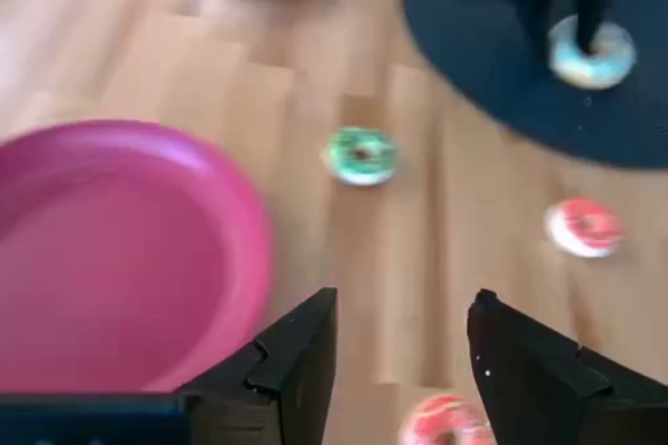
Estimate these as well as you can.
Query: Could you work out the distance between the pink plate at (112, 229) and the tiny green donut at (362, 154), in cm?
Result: about 17.1 cm
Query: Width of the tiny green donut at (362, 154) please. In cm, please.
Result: about 5.1 cm
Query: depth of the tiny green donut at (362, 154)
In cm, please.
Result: about 31.0 cm
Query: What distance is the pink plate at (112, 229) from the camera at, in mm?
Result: about 262 mm
